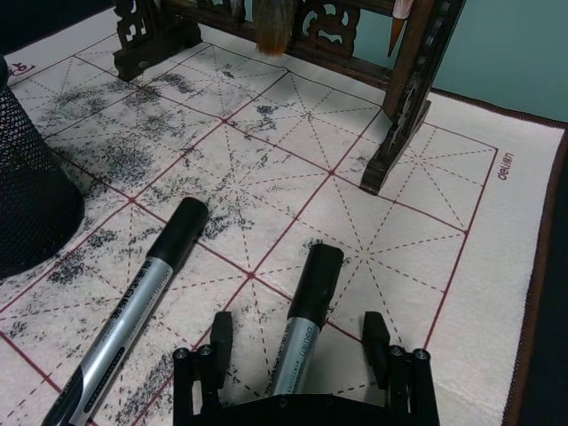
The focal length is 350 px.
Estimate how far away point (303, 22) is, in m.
0.246
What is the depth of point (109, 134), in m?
0.277
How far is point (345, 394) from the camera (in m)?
0.166
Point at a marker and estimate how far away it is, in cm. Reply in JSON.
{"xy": [77, 401], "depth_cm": 15.0}
